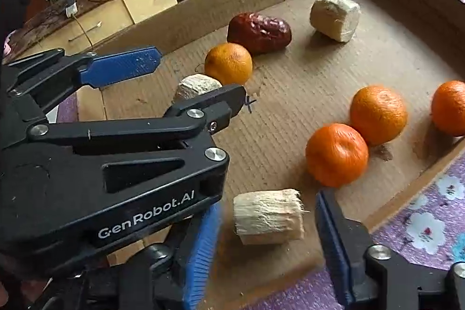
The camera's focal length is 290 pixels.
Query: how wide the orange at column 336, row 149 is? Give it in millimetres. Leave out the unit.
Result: 33
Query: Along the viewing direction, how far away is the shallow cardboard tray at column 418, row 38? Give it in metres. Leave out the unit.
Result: 0.219
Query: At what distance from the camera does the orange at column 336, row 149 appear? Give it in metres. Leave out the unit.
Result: 0.145
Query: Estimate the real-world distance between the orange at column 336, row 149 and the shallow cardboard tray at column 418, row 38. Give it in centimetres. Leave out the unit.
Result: 14.8
